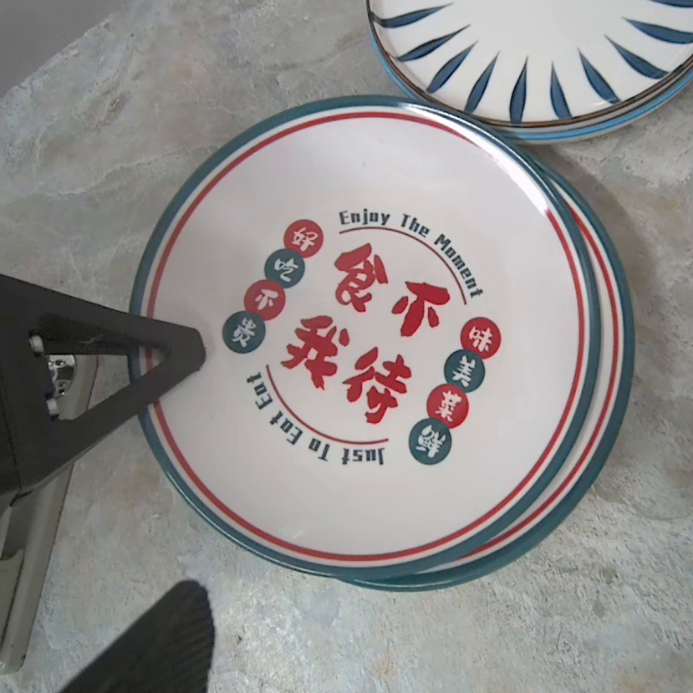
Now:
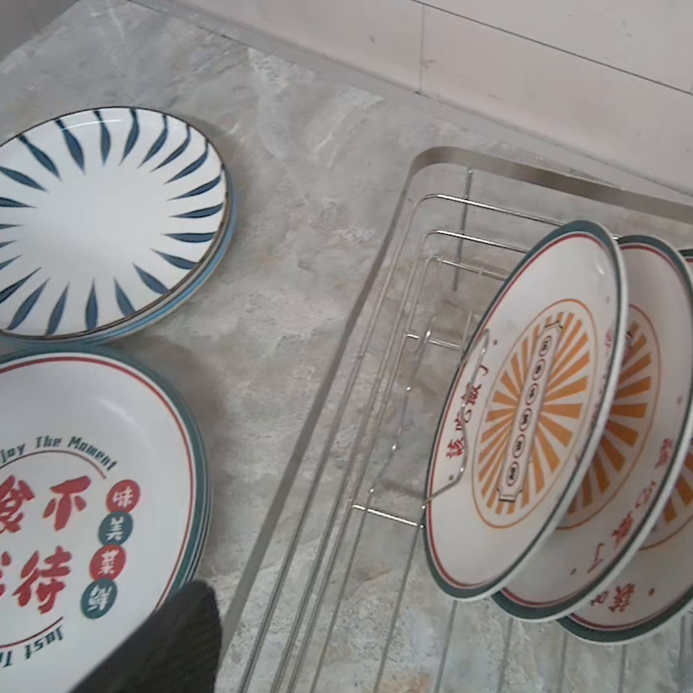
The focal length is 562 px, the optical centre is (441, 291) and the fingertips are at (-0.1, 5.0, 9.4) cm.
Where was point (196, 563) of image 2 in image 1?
[571, 468]
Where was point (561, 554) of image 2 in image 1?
out of view
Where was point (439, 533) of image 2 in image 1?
out of view
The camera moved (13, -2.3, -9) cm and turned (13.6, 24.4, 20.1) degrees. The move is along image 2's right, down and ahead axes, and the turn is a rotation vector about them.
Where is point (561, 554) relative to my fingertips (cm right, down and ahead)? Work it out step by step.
Same point in image 1: out of view, so can't triangulate
Depth by eye ≈ 23.5 cm
Right of the camera ≈ 5.0 cm
Down from the camera ≈ 10.2 cm
From the fingertips = (right, down, depth) - fingertips = (5.0, 10.2, 23.5) - (-0.1, 5.0, 9.4) = (5.1, 5.2, 14.1) cm
If I closed now, would that point be between the fingertips? no
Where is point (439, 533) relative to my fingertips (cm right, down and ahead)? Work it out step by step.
Same point in image 1: out of view, so can't triangulate
Depth by eye ≈ 29.8 cm
Right of the camera ≈ -0.1 cm
Down from the camera ≈ 11.9 cm
From the fingertips = (right, down, depth) - fingertips = (-0.1, 11.9, 29.8) - (-0.1, 5.0, 9.4) = (0.0, 6.9, 20.4) cm
If I closed now, would that point be between the fingertips? no
